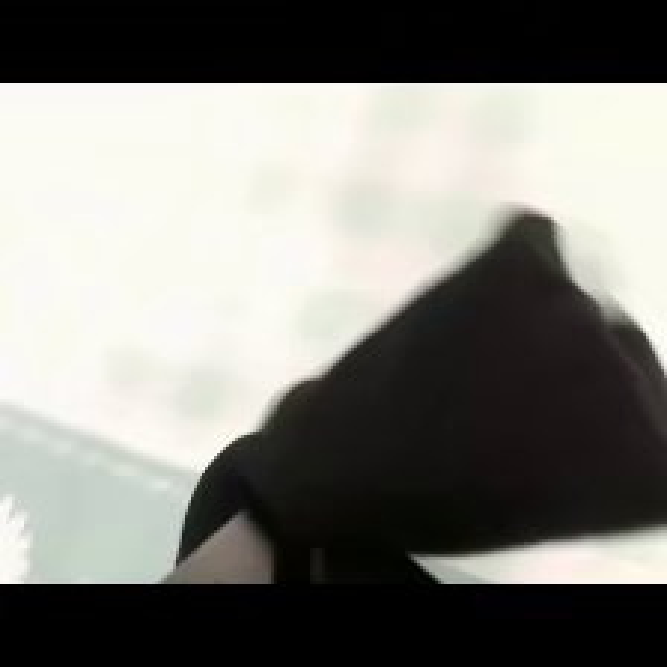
### Need depth of point (87, 546) from the camera. I need it in inches.
22.8 inches

### Could you estimate how far point (58, 540) is from the camera (inches)?
23.3 inches

### Range to point (168, 364) (inches)?
22.0 inches

### How far does the camera sit from point (84, 370) (inches)?
23.4 inches

### Tell me how far into the scene point (177, 183) sits, measured from the camera. I need it in inches.
22.3 inches

### What's the camera's distance to point (180, 361) (inches)?
21.8 inches

